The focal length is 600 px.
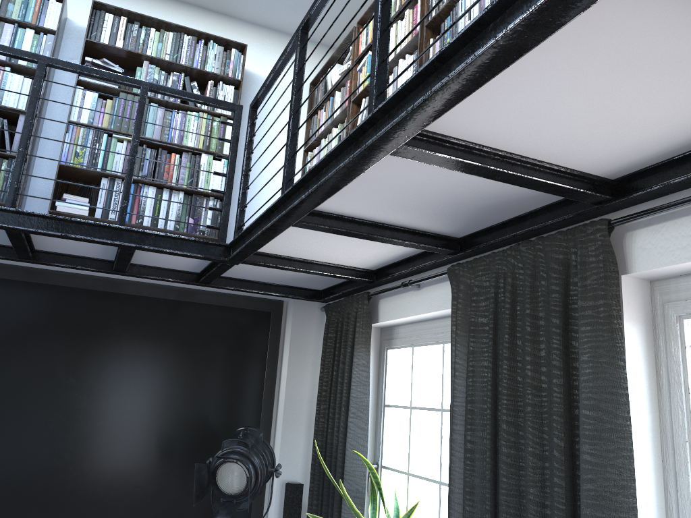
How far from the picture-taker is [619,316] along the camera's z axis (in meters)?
1.87

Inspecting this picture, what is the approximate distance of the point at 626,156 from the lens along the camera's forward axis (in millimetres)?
1779

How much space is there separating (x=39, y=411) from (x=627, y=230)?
134 inches

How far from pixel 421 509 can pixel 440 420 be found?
0.49 metres

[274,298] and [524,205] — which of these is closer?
[524,205]

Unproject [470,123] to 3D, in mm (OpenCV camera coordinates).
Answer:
(344, -306, 1642)

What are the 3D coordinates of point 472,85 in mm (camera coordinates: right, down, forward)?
(276, -325, 1298)

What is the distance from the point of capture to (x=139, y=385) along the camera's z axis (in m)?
3.87

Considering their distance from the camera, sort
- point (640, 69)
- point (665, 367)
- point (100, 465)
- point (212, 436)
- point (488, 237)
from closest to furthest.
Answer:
point (640, 69) → point (665, 367) → point (488, 237) → point (100, 465) → point (212, 436)

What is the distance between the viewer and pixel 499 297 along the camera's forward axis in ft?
7.82

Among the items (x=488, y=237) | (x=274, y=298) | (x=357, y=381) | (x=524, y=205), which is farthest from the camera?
(x=274, y=298)

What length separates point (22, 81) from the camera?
362 cm

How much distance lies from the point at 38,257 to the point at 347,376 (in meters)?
2.01

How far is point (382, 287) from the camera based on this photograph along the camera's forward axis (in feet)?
11.7

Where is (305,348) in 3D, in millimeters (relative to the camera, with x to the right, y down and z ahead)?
(-286, 807, 4255)

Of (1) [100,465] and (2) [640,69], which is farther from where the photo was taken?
(1) [100,465]

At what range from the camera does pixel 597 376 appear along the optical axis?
1.85 meters

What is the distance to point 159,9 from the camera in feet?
14.4

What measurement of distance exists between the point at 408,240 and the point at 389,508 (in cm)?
166

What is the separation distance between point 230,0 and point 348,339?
2637mm

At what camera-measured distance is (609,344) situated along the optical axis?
1856mm

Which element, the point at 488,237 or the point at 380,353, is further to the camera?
the point at 380,353

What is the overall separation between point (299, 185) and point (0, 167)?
2.24 metres
